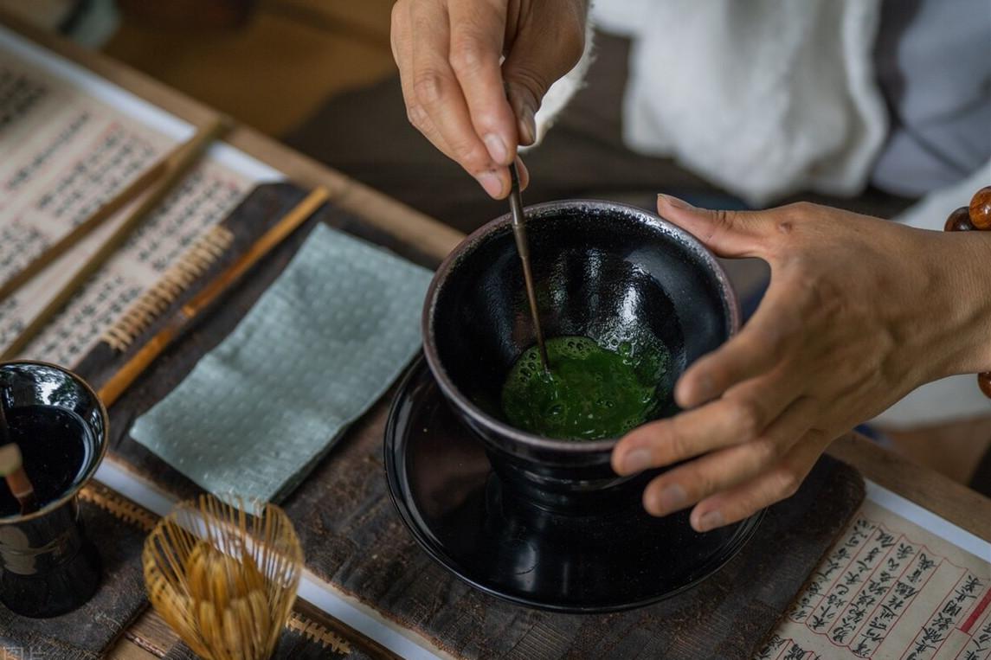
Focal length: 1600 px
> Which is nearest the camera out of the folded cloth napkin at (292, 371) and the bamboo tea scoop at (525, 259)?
The bamboo tea scoop
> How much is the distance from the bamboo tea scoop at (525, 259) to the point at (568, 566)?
12.0 cm
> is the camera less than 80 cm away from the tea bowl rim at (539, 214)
Yes
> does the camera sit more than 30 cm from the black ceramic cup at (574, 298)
Yes
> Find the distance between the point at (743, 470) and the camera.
57.8 cm
